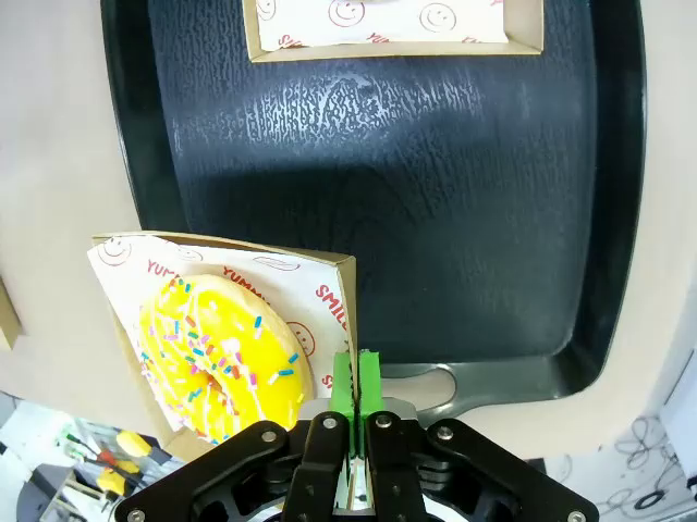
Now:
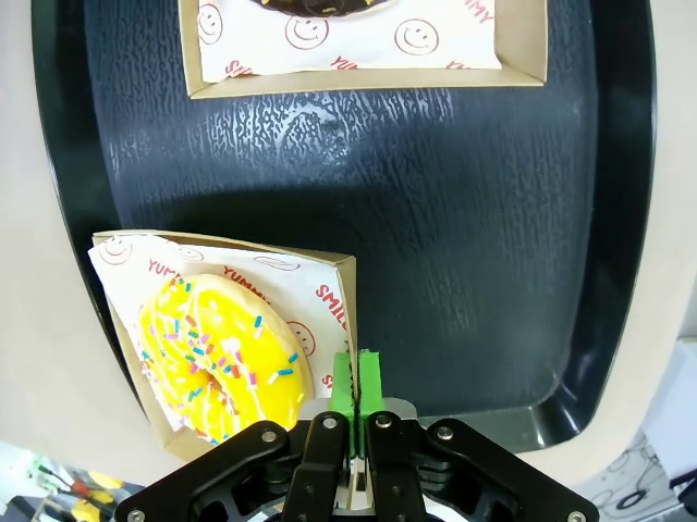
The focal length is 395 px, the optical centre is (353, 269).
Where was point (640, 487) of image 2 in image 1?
[659, 488]
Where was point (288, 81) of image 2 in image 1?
[331, 50]
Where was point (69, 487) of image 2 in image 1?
[96, 456]
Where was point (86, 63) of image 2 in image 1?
[150, 36]
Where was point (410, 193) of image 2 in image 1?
[433, 148]
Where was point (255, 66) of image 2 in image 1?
[303, 40]
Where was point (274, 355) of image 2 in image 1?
moved
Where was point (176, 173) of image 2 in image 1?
[231, 131]
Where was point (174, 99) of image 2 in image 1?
[232, 67]
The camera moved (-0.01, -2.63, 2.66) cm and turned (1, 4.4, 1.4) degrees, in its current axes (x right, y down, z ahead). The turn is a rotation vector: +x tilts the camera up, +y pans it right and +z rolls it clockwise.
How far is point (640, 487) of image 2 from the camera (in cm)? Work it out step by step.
In image 1: (659, 488)
Lens distortion: too large to triangulate
Depth ≈ 167.7 cm
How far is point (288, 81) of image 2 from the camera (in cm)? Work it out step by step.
In image 1: (331, 50)
Lens distortion: too large to triangulate
Depth ≈ 13.4 cm
